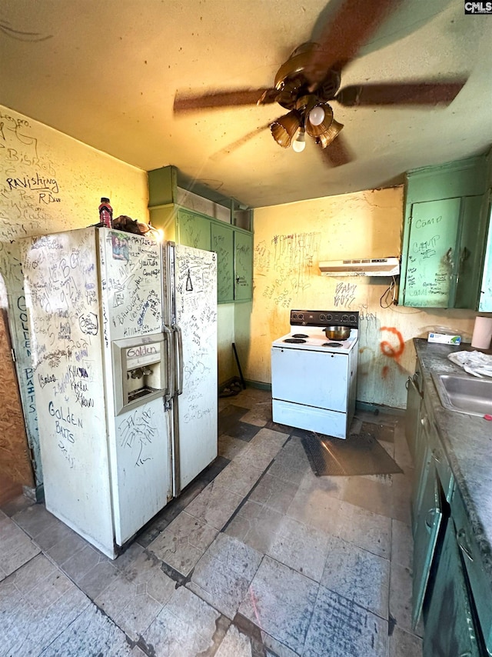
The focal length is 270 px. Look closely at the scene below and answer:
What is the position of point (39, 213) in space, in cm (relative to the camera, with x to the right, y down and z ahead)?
(-137, -77, 178)

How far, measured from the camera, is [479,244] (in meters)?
2.16

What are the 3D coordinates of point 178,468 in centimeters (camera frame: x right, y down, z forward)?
(-46, 96, 182)

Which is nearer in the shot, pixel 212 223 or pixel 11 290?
pixel 11 290

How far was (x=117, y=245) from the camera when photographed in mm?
1312

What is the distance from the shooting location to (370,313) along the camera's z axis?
3.06 meters

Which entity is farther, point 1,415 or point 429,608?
point 1,415

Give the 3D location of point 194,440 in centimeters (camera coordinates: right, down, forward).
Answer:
(-38, 82, 195)

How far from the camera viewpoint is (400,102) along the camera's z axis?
1.49 meters

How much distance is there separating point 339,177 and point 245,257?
1394 mm

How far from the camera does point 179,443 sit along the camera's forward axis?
1.82 m

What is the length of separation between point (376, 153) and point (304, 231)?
1.23 meters

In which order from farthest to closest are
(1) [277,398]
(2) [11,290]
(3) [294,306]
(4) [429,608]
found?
(3) [294,306] → (1) [277,398] → (2) [11,290] → (4) [429,608]

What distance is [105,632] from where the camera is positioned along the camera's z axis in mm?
1135

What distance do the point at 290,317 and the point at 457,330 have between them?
173 cm

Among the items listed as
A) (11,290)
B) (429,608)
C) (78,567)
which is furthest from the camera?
(11,290)

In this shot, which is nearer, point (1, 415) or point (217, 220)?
point (1, 415)

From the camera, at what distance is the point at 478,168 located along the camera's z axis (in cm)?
221

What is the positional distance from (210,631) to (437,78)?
2787 millimetres

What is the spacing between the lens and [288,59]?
3.97ft

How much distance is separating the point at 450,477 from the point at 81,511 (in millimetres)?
1875

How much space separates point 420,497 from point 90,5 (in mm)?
2595

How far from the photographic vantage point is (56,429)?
1.60 m
